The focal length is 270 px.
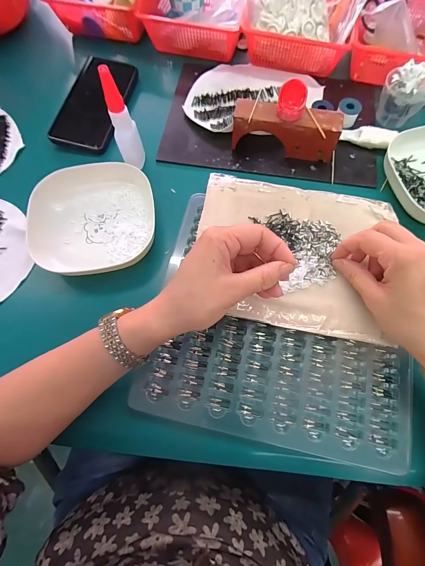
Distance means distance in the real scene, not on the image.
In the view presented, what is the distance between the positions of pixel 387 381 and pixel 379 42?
0.515 meters

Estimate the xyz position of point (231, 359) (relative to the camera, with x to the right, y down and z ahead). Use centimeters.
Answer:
(2.1, 8.1, 28.1)

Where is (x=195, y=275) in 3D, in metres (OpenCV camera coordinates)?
(-0.013, -0.005, 0.222)

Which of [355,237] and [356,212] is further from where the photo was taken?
[356,212]

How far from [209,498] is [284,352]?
200 mm

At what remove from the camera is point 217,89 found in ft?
1.402

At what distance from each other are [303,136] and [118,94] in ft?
0.716

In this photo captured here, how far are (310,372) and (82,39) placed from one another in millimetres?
621

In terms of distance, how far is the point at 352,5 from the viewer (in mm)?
404

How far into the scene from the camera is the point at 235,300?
0.227 metres

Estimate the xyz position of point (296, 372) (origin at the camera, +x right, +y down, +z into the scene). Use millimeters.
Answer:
(87, 93, 275)

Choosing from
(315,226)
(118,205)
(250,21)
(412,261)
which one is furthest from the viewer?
(250,21)

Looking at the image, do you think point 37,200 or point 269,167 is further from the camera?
point 269,167

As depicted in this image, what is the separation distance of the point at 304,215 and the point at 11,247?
353mm

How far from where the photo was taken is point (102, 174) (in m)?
0.361

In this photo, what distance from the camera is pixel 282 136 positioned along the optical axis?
1.169 ft

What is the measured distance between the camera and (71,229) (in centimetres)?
34.9

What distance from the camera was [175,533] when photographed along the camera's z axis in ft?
0.878

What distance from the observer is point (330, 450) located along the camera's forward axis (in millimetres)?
240

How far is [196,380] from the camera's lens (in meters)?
0.276

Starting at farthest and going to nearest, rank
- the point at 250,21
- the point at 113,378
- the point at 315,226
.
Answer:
the point at 250,21, the point at 315,226, the point at 113,378

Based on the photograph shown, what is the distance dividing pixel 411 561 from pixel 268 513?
153 millimetres

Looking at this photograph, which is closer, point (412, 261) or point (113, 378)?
point (412, 261)
